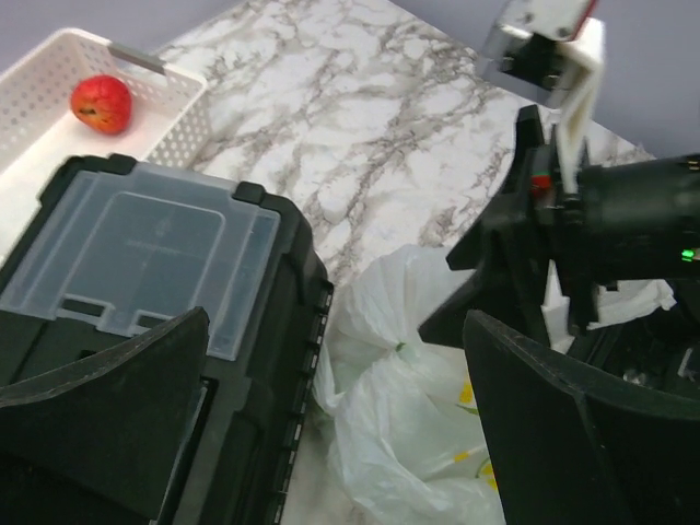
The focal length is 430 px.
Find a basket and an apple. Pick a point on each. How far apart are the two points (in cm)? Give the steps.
Basket: at (168, 131), depth ≈ 47.3 cm
Apple: at (101, 101), depth ≈ 51.4 cm
Gap in the image plane ≈ 11.3 cm
Depth gap = 51.4 - 47.3 = 4.1 cm
Total distance = √(gap in the image plane² + depth gap²) = √(11.3² + 4.1²) = 12.0 cm
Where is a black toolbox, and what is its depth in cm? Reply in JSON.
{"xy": [132, 245], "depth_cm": 26.7}
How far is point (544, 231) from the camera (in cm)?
18.9
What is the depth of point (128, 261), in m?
0.262
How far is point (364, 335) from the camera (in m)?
0.353
